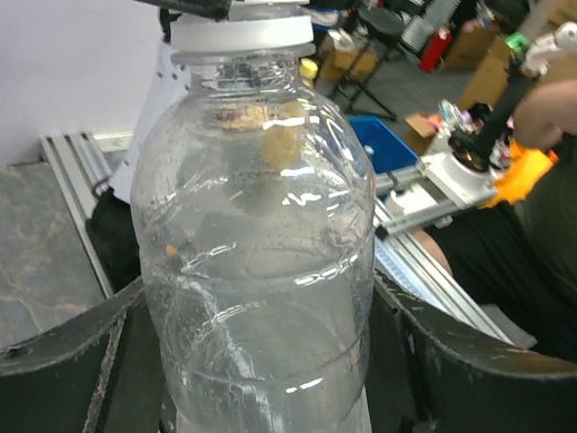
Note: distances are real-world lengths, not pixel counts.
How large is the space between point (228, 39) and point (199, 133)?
0.02 meters

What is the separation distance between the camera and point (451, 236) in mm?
1003

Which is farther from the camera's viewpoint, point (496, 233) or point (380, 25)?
point (380, 25)

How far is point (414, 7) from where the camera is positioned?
3473mm

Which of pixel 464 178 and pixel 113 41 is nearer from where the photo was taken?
pixel 113 41

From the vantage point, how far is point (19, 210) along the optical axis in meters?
0.63

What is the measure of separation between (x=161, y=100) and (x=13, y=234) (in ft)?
1.05

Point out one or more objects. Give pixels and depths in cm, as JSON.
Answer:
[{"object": "bottle", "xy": [262, 272], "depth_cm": 9.0}]

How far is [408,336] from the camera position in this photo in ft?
0.27

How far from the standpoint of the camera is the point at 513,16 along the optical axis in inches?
173.22

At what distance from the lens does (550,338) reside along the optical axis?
1.00 meters

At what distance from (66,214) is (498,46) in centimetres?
326.9

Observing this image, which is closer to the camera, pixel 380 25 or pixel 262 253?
pixel 262 253

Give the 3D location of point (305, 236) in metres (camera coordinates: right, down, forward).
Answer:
(0.003, 0.004, 0.091)

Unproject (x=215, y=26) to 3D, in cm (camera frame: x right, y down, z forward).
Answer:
(-1.5, -3.9, 8.7)

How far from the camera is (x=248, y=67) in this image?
0.300 ft

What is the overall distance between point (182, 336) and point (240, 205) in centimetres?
3.3

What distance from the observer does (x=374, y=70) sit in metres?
3.12
